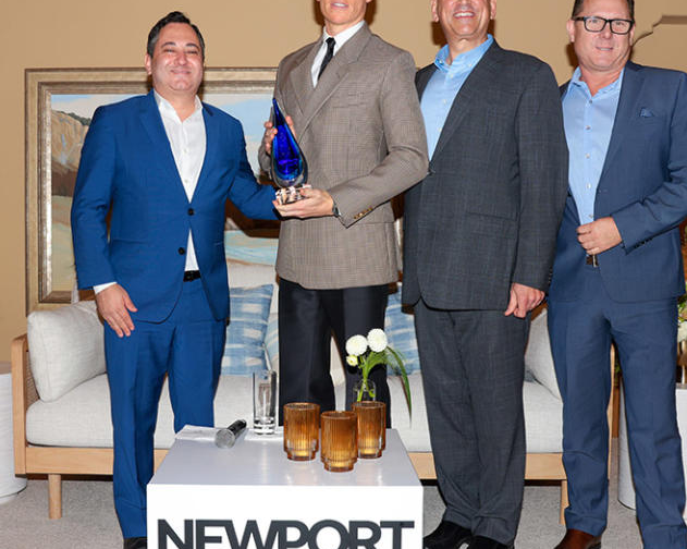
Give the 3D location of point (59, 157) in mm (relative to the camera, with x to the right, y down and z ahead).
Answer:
(-1343, -554, 4302)

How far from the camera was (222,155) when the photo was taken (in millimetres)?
2928

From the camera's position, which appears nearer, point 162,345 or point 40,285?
point 162,345

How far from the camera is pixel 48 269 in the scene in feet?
14.2

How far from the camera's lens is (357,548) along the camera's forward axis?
6.62 feet

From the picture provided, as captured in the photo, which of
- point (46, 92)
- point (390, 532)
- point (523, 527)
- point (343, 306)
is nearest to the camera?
point (390, 532)

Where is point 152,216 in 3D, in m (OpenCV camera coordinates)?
(-0.59, -0.18, 2.82)

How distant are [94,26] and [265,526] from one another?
3.01 m

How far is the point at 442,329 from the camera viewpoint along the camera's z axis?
2.75 m

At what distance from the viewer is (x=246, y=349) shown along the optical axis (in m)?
3.81

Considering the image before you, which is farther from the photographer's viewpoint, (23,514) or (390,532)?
(23,514)

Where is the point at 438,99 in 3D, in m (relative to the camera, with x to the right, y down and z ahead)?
(0.29, -0.54, 2.74)

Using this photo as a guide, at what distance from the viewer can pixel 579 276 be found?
2717 mm

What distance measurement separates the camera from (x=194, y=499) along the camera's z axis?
79.3 inches

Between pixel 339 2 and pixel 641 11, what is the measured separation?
2.18m

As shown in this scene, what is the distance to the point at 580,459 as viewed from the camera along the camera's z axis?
2845 millimetres

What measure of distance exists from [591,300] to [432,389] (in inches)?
22.3

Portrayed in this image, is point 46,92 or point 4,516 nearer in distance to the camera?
point 4,516

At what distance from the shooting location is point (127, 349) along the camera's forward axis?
2830mm

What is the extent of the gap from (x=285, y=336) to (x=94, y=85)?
2.12 meters

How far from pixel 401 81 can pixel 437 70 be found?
0.28 m

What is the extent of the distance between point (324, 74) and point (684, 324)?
5.64 ft

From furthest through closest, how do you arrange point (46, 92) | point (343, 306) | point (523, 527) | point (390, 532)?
point (46, 92) > point (523, 527) > point (343, 306) > point (390, 532)
